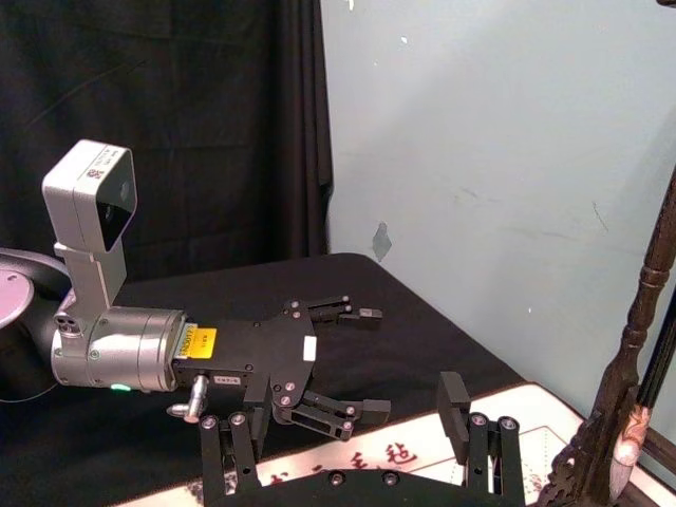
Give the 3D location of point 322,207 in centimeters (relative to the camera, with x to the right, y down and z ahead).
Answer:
(-2.8, -10.3, 93.6)

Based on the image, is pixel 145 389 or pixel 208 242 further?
pixel 208 242

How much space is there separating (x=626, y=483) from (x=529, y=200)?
0.27 m

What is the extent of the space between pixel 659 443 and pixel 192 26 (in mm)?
851

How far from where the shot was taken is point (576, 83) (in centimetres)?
37.7

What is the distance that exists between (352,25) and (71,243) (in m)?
0.67

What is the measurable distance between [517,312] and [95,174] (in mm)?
441

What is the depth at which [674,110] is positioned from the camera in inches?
12.30

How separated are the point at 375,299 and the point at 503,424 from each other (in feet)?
1.62

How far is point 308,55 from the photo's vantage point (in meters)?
0.81

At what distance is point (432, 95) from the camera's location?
56.0 centimetres

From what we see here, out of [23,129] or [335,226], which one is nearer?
[23,129]

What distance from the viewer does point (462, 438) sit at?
5.24 inches

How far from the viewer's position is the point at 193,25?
74.5cm

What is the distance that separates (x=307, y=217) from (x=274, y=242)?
11.9 cm

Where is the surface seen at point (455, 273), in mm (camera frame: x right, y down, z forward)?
(164, 27, 566)

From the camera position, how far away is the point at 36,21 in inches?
24.97

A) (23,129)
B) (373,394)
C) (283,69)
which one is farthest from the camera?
(283,69)

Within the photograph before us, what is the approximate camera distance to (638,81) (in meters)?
0.33

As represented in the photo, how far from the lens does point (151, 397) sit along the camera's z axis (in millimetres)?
430

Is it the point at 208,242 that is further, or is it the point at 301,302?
the point at 208,242

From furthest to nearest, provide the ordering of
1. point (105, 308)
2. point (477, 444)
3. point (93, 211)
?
point (105, 308) > point (93, 211) > point (477, 444)

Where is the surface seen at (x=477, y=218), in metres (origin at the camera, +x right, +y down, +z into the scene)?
(0.176, -0.044, 0.514)
